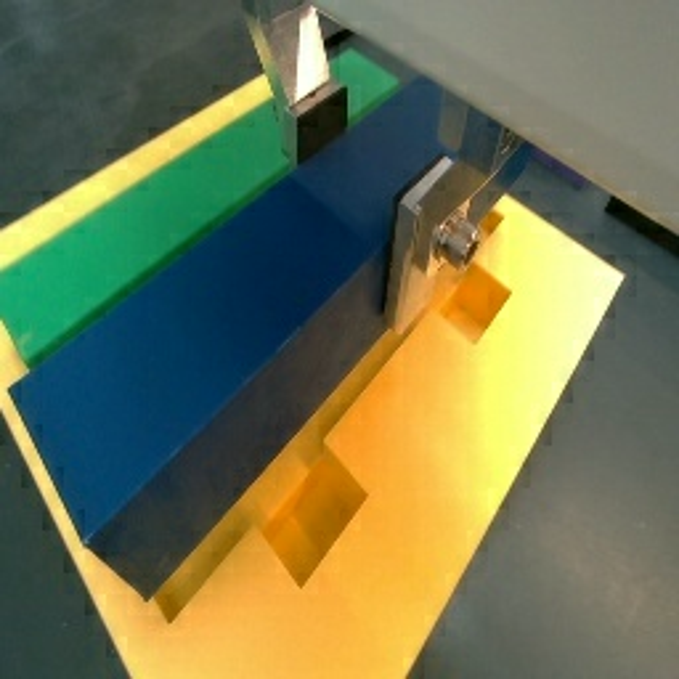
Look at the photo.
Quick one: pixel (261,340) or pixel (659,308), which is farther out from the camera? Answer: pixel (659,308)
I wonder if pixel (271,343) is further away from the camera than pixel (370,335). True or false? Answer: false
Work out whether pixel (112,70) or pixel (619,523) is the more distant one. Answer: pixel (112,70)
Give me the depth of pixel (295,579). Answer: 15.4 cm
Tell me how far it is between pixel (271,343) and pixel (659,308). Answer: 27.8 cm
